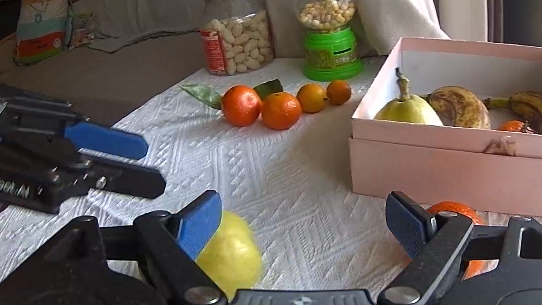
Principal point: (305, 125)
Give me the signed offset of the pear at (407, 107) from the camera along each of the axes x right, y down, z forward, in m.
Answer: (0.077, -0.006, 0.240)
